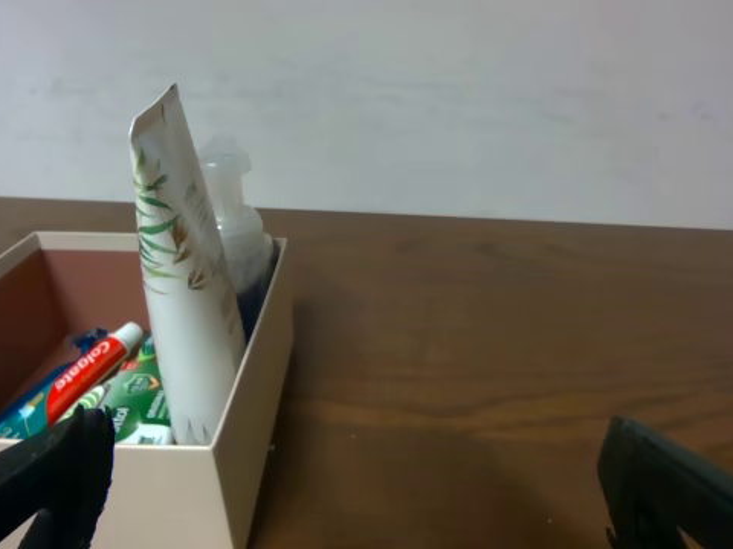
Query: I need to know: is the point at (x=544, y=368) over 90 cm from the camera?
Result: nope
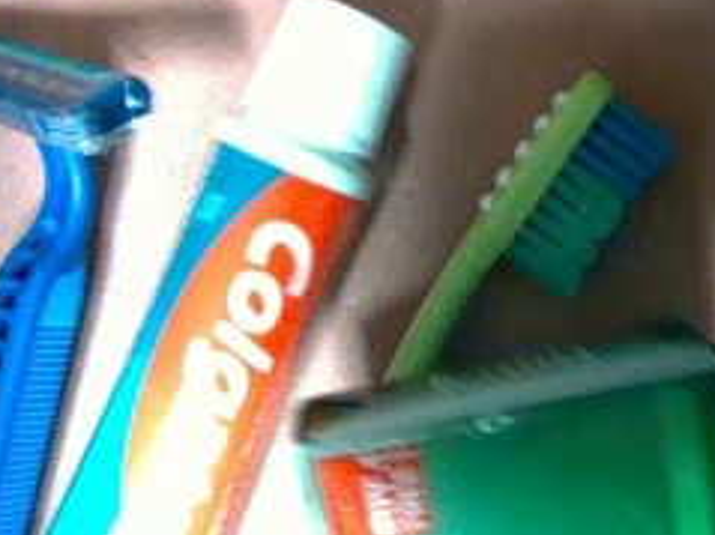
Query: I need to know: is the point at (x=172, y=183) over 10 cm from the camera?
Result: yep
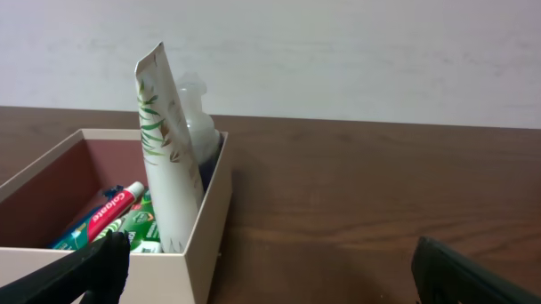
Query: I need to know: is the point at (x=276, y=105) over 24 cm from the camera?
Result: yep
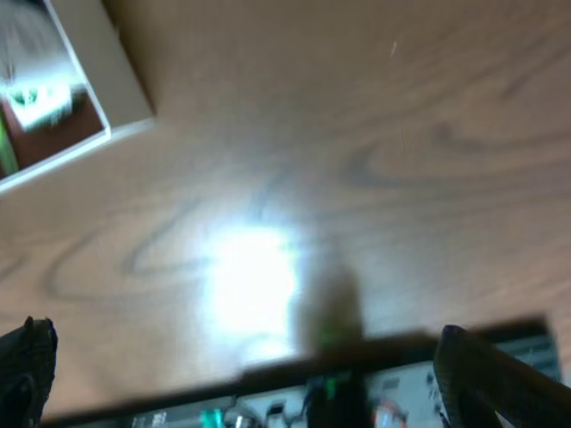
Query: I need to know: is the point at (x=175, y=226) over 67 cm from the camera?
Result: nope
